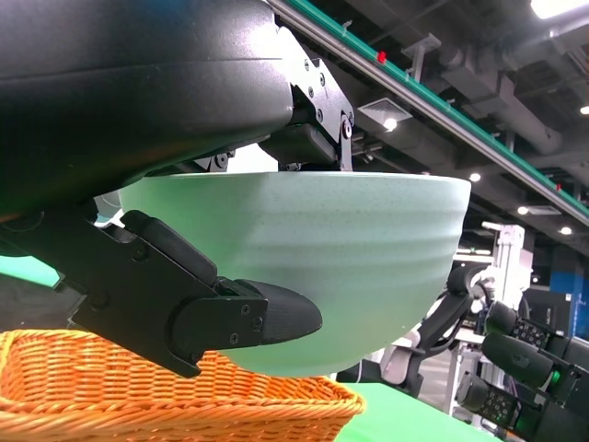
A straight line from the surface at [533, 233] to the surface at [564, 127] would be 8.7 feet long.
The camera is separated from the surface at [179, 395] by 1.2 feet.
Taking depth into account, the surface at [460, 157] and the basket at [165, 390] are 19.0 feet apart.
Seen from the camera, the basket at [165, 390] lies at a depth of 1.2 feet.
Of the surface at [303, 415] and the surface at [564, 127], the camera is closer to the surface at [303, 415].
